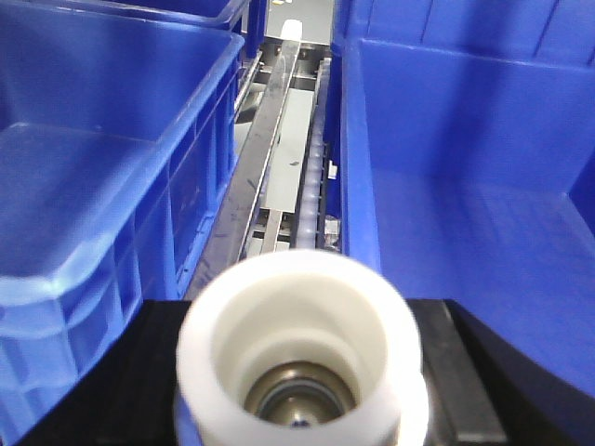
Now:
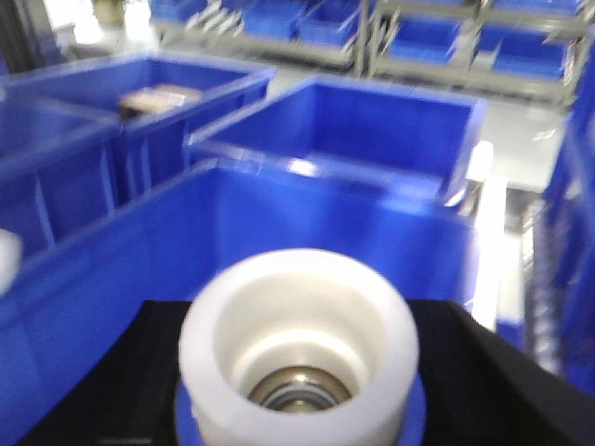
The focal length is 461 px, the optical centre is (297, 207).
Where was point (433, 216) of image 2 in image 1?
[201, 33]
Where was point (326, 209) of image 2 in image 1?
[107, 35]
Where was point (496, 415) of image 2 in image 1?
on the gripper
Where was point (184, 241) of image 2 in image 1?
out of view
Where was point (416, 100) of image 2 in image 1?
out of view
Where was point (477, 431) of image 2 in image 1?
on the gripper
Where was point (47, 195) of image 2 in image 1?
out of view
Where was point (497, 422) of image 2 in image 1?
on the gripper
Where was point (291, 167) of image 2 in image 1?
out of view
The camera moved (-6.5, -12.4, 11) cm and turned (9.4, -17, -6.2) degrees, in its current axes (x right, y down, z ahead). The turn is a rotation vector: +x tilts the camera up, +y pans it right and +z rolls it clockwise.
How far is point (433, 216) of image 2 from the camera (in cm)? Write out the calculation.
Same point in image 1: (201, 33)
Lens distortion: small
Without the rotation = (201, 33) rotated by (-9.4, 17, 6.2) degrees = (355, 115)
Disparity in y = 115 - 216 = -101 px
Pixels from centre = 115 - 207 = -92 px
Depth = (focal length · move down - pixels from centre · move ahead) / disparity = (461 · (-12.4) - (-92) · 11) / (-101) = (-5716.4 - (-1012)) / (-101) = -4704.4 / (-101) = 46.6 cm
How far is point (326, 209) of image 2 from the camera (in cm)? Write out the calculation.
Same point in image 1: (107, 35)
Lens distortion: small
Without the rotation = (107, 35) rotated by (-9.4, 17, 6.2) degrees = (272, 115)
Disparity in y = 115 - 209 = -94 px
Pixels from centre = 115 - 207 = -92 px
Depth = (focal length · move down - pixels from centre · move ahead) / disparity = (461 · (-12.4) - (-92) · 11) / (-94) = (-5716.4 - (-1012)) / (-94) = -4704.4 / (-94) = 50.0 cm
